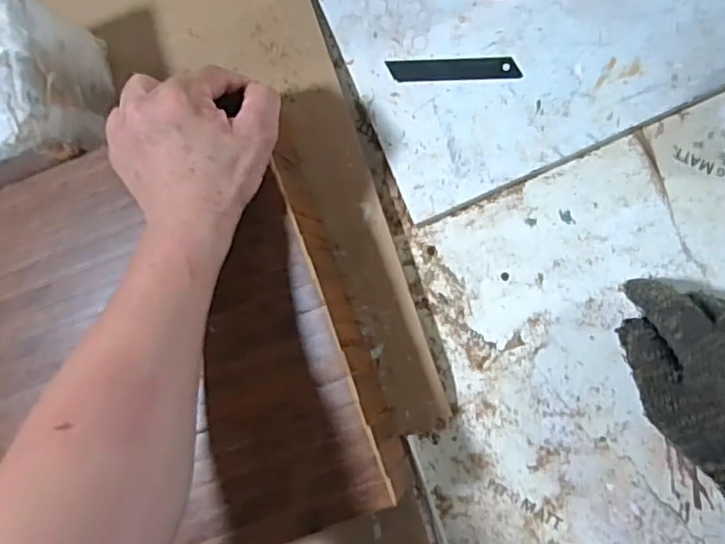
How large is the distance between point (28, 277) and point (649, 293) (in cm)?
40.4

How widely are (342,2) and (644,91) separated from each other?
9.43 inches

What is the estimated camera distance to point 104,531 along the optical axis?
274 millimetres

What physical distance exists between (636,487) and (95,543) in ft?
1.037

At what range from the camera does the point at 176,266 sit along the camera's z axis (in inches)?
13.46

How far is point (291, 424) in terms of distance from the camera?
1.231 feet

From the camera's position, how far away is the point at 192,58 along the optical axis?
48.5 cm

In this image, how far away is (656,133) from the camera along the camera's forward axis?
404mm

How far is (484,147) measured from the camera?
425 millimetres

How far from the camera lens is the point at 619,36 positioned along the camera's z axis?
0.402m

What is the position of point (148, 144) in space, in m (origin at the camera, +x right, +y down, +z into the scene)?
(-0.121, -0.075, 0.364)

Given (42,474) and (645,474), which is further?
(645,474)

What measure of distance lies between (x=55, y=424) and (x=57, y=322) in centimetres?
15.5

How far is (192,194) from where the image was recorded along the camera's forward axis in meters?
0.358

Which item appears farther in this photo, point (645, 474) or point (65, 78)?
point (65, 78)

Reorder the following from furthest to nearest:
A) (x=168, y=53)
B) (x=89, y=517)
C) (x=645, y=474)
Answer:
(x=168, y=53) > (x=645, y=474) > (x=89, y=517)

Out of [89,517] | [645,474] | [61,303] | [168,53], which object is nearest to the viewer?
[89,517]

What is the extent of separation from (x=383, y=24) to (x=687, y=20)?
0.737ft

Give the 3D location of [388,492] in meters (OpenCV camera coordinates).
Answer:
(0.018, 0.128, 0.361)

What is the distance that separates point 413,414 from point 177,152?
0.229 metres

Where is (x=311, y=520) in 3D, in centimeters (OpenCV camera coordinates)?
(-2.6, 14.2, 36.5)

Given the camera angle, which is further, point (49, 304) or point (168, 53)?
point (168, 53)

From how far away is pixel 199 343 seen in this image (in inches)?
13.51
